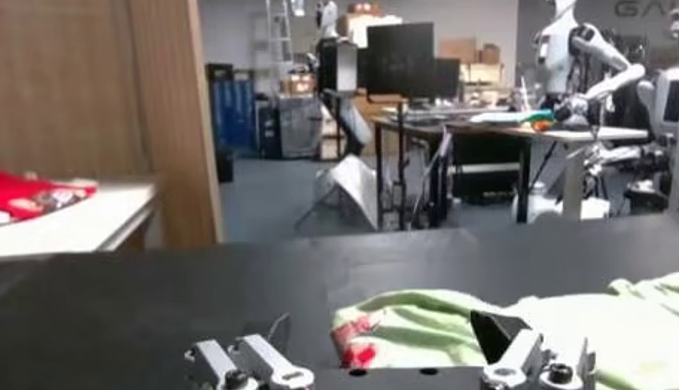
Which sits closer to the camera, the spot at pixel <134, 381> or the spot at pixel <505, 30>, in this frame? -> The spot at pixel <134, 381>.
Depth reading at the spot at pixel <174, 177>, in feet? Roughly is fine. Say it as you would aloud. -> Four feet.
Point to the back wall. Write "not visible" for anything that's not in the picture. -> <641, 6>
